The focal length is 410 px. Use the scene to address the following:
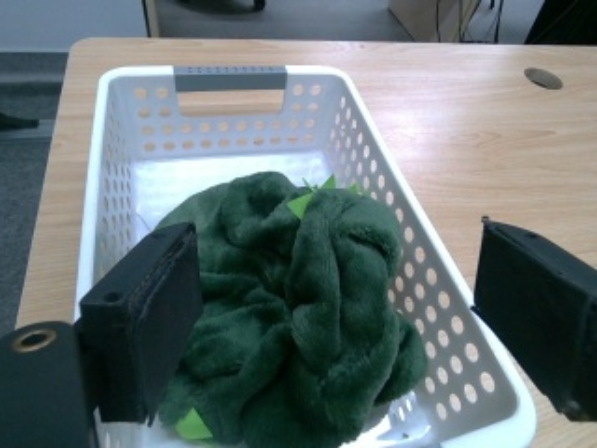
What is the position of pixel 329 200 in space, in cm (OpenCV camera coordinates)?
(1.5, -1.1, 19.7)

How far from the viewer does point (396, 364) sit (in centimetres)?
19.9

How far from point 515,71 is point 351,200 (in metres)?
0.435

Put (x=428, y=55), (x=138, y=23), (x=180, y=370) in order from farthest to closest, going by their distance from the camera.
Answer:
1. (x=138, y=23)
2. (x=428, y=55)
3. (x=180, y=370)

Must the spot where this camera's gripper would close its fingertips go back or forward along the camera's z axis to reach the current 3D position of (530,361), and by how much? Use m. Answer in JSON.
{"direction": "back", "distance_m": 0.032}

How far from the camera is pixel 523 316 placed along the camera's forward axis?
0.274 feet

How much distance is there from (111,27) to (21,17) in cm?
24.7

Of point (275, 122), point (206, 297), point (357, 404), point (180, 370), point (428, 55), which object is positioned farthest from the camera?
point (428, 55)

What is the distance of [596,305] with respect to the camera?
6.7 cm

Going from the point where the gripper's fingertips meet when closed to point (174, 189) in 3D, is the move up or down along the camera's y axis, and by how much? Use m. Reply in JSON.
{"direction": "up", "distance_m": 0.033}

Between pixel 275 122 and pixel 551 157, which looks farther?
pixel 551 157

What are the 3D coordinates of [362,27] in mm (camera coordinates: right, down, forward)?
(292, -896, 1839)

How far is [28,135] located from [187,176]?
110.5 centimetres

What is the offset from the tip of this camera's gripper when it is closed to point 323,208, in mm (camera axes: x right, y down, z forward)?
(3, -15, 81)

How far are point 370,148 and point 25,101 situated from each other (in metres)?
1.340

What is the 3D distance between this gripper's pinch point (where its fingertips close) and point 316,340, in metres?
0.072

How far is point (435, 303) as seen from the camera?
21.2 cm

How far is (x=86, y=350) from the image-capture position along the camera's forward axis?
6.6 centimetres

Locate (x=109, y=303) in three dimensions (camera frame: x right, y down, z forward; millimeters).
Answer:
(-30, 13, 65)

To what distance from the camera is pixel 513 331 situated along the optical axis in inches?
3.41

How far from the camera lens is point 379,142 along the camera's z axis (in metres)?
0.256

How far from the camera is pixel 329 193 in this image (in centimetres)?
20.2

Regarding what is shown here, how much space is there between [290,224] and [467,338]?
10.1 cm

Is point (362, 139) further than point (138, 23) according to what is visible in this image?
No

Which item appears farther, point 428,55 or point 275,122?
point 428,55

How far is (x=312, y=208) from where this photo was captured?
0.647 ft

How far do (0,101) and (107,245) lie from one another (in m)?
1.341
